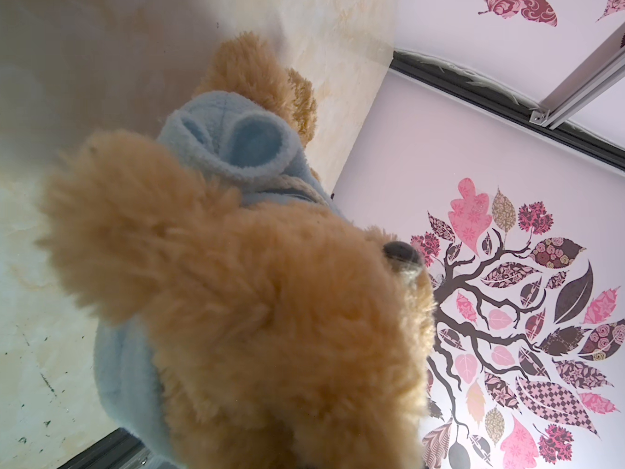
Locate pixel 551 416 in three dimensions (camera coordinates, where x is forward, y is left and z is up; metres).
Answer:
(0.704, -0.590, -0.418)

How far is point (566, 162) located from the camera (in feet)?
2.331

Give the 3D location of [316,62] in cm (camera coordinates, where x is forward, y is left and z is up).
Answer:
(38.3, -0.7, 20.0)

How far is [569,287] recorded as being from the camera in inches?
27.53

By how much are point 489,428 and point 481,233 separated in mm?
456

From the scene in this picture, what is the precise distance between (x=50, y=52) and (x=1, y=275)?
0.105 m

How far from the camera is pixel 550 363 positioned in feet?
2.312

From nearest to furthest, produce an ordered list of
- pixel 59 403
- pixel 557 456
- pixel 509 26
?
pixel 59 403 < pixel 509 26 < pixel 557 456

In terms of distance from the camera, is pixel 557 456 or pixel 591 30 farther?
pixel 557 456

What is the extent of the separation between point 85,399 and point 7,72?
0.781 ft

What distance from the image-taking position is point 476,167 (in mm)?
758

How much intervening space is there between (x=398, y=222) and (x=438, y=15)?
1.456 ft

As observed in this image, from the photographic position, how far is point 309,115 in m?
0.222

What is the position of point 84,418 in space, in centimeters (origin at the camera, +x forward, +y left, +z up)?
(28.5, 18.9, -14.4)

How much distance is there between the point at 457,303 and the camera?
0.754 metres

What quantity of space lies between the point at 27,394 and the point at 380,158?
0.750m

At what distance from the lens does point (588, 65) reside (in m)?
0.550

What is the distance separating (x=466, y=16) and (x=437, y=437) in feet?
3.006

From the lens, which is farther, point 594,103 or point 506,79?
point 506,79

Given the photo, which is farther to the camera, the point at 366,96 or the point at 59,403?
the point at 366,96

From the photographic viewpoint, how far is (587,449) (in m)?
0.687

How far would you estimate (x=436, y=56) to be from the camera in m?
0.753

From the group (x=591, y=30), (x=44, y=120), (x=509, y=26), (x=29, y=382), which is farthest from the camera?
(x=509, y=26)
